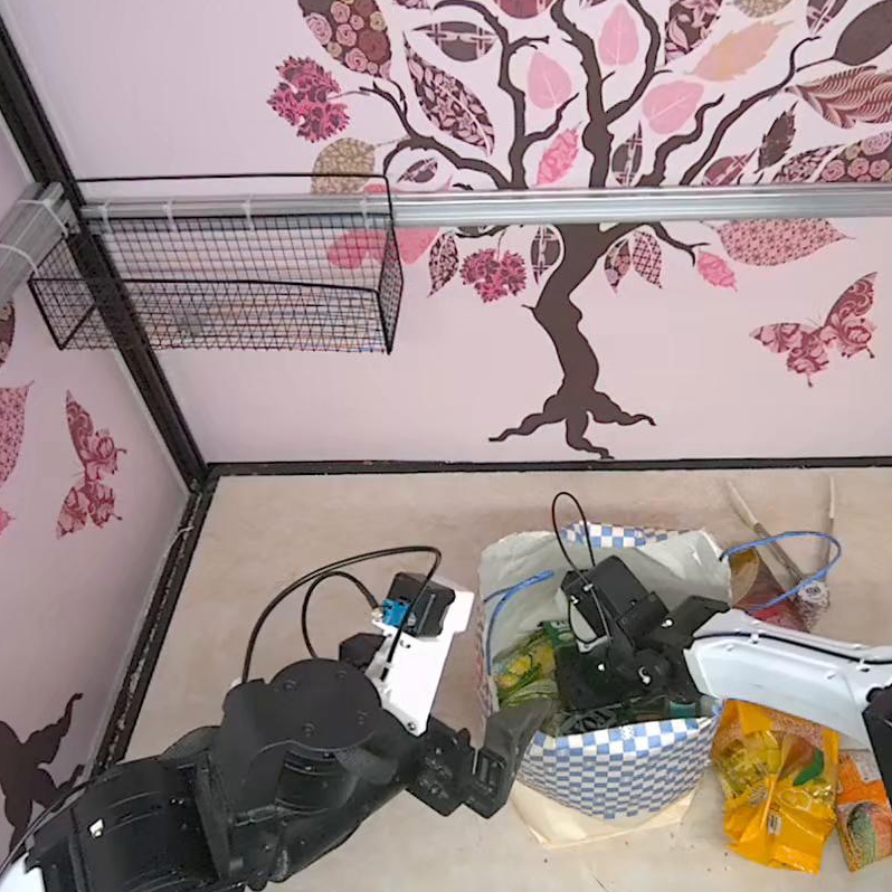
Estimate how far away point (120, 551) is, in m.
1.073
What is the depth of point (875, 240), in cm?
101.6
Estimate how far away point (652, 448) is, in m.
1.261
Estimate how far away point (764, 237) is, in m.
1.009
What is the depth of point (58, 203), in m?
0.879
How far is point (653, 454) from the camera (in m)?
1.248
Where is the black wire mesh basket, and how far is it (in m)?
(240, 256), 0.957 m
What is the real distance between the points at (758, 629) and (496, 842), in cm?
41.4
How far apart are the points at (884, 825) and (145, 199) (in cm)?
107.2
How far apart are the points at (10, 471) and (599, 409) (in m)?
0.748
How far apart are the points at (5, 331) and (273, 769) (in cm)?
71.9
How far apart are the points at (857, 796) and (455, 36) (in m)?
0.893
